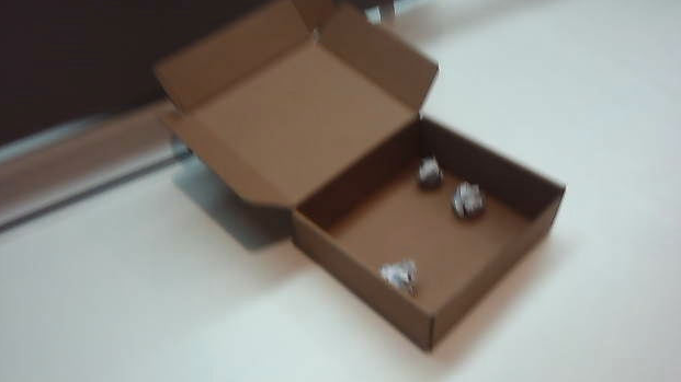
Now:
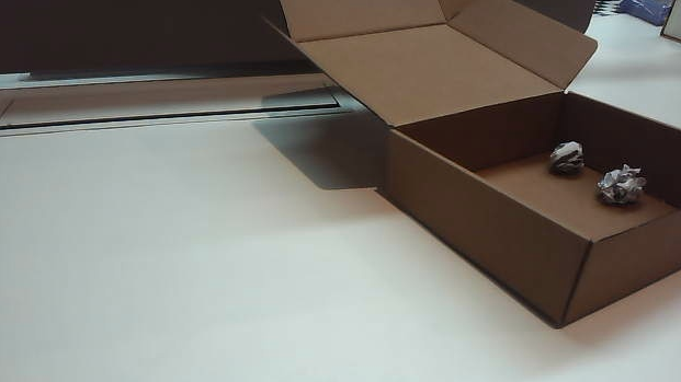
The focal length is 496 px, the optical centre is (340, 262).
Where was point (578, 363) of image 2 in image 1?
[440, 378]
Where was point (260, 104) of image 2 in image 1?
[170, 150]
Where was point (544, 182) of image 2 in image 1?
[415, 202]
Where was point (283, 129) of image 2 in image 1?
[201, 182]
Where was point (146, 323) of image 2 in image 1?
out of view
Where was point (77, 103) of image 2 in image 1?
[4, 190]
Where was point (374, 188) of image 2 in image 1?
[288, 238]
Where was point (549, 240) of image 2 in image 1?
[411, 310]
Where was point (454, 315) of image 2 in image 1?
[363, 359]
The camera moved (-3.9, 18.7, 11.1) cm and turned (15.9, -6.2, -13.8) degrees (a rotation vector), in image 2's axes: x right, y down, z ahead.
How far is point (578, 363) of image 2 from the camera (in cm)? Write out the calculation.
In image 1: (440, 378)
Lens distortion: small
Corrected for the turn = (440, 378) rotated by (-15.9, 6.2, 13.8) degrees = (459, 574)
Disparity in y = 574 - 363 = 211 px
Pixels from centre = 574 - 262 = 312 px
Depth = (focal length · move down - pixels from centre · move ahead) / disparity = (496 · 18.7 - 312 · 11.1) / 211 = (9275.2 - 3463.2) / 211 = 5812 / 211 = 27.5 cm
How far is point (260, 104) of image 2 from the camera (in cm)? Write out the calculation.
In image 1: (170, 150)
Lens distortion: small
Corrected for the turn = (170, 150) rotated by (-15.9, 6.2, 13.8) degrees = (246, 261)
Disparity in y = 261 - 104 = 157 px
Pixels from centre = 261 - 262 = -1 px
Depth = (focal length · move down - pixels from centre · move ahead) / disparity = (496 · 18.7 - (-1) · 11.1) / 157 = (9275.2 - (-11.1)) / 157 = 9286.3 / 157 = 59.1 cm
